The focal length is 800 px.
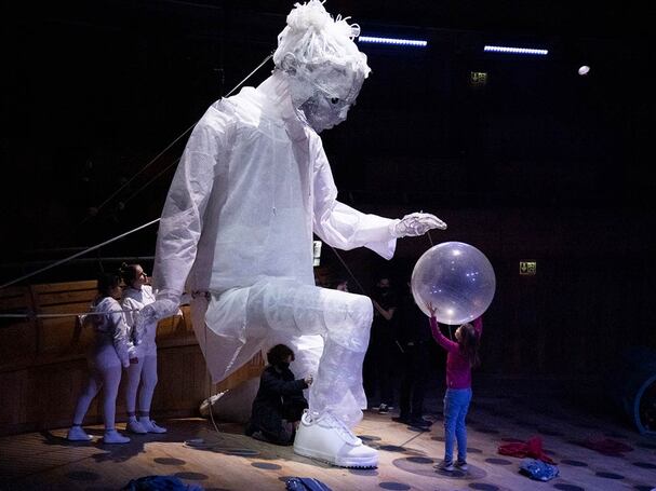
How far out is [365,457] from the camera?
4723 millimetres

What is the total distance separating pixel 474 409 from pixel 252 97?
14.6 feet

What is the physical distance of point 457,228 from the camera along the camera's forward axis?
9.57 metres

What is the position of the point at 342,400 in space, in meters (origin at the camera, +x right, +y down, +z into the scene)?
(0.08, 0.87, 4.49)

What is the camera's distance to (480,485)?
4.87m

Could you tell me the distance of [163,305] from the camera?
4.10 meters

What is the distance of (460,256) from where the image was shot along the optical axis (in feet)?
15.6

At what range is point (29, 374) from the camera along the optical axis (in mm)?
5250

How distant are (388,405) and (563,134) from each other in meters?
5.35

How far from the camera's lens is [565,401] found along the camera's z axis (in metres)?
8.58

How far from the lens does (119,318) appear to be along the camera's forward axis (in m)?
5.06

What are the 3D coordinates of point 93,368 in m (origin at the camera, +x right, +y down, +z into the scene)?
(-1.49, 0.78, 5.10)

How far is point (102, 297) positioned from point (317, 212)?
1474 mm

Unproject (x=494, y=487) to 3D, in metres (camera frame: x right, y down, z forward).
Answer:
(1.02, 1.48, 4.86)

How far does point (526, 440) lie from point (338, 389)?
2627 millimetres

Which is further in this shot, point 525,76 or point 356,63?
point 525,76

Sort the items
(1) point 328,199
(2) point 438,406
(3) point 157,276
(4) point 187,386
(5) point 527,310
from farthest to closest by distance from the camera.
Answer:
1. (5) point 527,310
2. (2) point 438,406
3. (4) point 187,386
4. (1) point 328,199
5. (3) point 157,276

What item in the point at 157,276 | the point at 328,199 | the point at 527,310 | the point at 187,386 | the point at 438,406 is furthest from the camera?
the point at 527,310

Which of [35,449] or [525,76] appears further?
[525,76]

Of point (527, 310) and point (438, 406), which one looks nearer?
point (438, 406)

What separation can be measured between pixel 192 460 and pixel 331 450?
81 centimetres

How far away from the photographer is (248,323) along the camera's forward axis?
4357 millimetres

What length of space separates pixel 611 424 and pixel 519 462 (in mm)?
2320
